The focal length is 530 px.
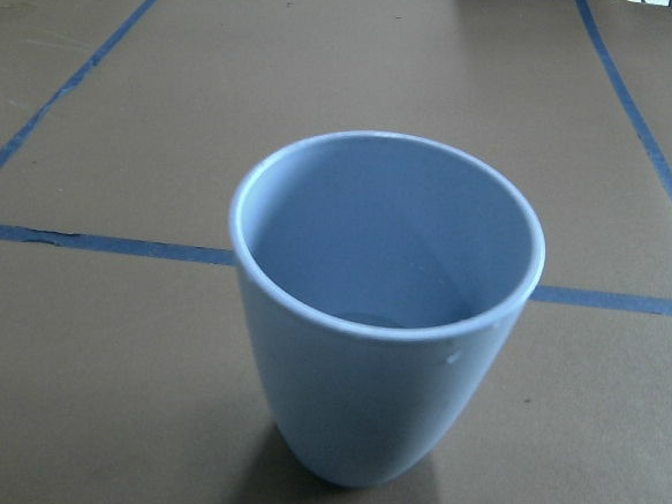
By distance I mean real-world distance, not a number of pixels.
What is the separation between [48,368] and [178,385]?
54 millimetres

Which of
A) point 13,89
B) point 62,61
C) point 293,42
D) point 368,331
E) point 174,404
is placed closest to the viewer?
point 368,331

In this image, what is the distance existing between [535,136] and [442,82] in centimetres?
8.7

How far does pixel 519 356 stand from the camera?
23.4 cm

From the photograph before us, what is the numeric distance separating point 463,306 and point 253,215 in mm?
75

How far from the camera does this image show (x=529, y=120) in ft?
1.23

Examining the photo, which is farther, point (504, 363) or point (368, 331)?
point (504, 363)

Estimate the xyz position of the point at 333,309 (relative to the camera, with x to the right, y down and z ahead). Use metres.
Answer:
(-0.001, 0.022, 0.206)

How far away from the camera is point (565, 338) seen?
0.24 m

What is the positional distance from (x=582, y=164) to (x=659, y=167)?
5.0cm

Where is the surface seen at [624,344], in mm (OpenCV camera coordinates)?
(131, 42, 242)

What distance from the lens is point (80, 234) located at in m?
0.27

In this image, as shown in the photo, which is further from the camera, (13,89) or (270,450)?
(13,89)

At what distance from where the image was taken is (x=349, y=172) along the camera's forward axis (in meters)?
0.17

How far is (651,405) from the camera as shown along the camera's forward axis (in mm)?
220

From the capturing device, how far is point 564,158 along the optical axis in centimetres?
34.3

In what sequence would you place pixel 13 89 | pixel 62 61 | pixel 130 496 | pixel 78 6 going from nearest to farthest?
pixel 130 496
pixel 13 89
pixel 62 61
pixel 78 6

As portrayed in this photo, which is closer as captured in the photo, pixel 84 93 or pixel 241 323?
pixel 241 323

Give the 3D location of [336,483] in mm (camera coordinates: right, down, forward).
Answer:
(0, 81, 187)

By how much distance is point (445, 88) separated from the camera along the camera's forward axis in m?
0.40

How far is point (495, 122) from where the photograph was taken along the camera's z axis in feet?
1.21

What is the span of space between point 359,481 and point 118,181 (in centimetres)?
21.7

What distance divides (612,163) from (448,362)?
0.934ft
